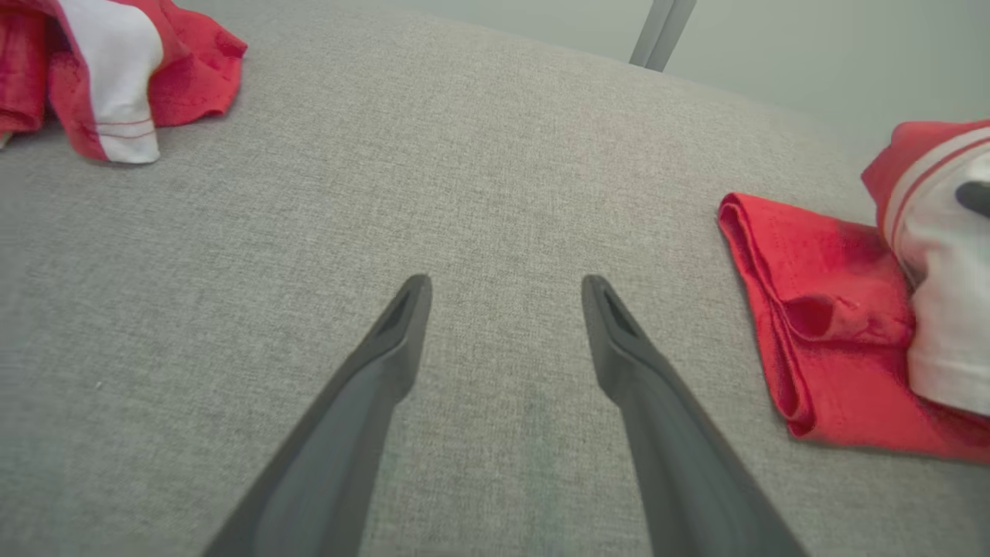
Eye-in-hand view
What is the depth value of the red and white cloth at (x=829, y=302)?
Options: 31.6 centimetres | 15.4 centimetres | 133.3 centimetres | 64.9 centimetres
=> 15.4 centimetres
